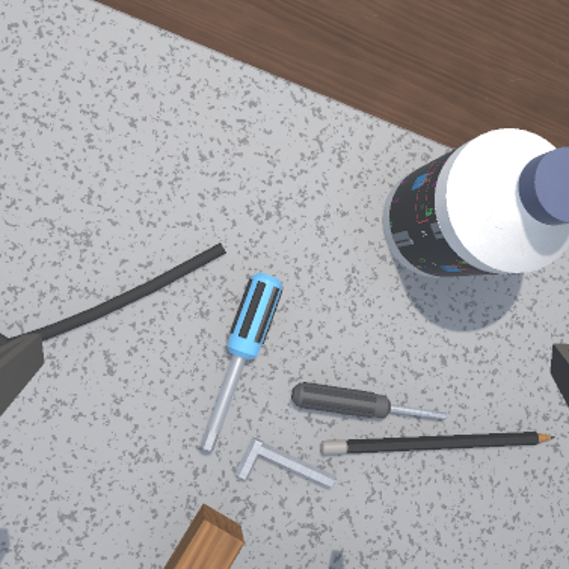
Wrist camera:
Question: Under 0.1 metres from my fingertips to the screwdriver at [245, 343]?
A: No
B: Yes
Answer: A

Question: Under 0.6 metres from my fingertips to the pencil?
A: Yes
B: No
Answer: A

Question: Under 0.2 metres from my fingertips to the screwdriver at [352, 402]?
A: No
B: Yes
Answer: A

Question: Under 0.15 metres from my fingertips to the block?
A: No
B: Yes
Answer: A

